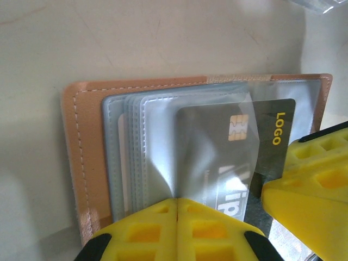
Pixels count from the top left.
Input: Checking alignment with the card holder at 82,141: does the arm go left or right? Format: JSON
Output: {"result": "left"}
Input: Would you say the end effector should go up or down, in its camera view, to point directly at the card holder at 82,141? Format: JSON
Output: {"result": "up"}
